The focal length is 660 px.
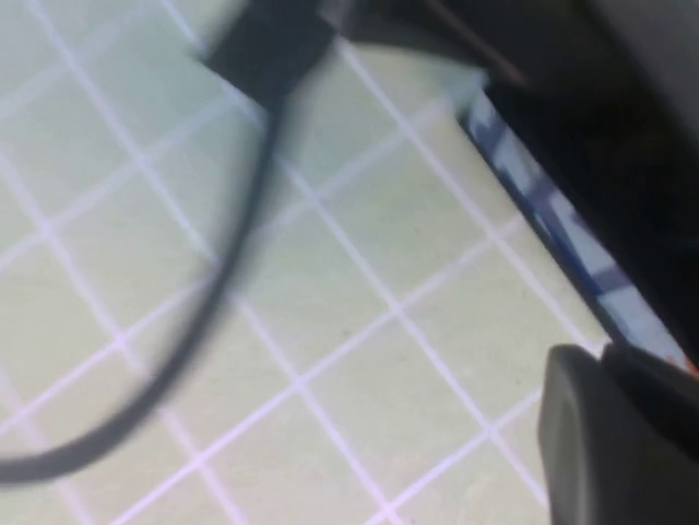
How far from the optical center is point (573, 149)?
19.5cm

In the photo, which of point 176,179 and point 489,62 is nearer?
point 489,62

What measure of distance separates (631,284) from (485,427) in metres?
0.063

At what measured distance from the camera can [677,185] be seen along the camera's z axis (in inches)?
7.53

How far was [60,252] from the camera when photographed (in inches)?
9.23

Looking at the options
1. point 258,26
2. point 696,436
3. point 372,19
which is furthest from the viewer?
point 372,19

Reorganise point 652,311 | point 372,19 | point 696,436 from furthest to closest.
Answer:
point 652,311
point 372,19
point 696,436

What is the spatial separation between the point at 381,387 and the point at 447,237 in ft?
0.180

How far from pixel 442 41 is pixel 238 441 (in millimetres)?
139

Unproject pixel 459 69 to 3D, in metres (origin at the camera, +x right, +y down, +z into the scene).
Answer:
(0.039, -0.073, 0.233)

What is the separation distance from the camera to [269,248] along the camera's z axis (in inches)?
8.98

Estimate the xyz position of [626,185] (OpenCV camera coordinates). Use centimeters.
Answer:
(8.1, -2.6, 19.3)

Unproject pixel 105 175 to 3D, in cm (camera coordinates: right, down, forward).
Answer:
(-8.6, -3.6, 23.8)

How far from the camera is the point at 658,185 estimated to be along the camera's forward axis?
192 mm

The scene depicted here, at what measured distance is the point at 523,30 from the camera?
16.7 centimetres

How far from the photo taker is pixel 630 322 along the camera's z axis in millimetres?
200

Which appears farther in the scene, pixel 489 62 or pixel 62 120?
pixel 62 120

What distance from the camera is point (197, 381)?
0.224 m

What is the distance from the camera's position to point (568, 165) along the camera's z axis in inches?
7.68

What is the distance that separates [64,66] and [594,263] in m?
0.200

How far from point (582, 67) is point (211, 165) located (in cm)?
12.7

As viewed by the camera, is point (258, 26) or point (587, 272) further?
point (587, 272)
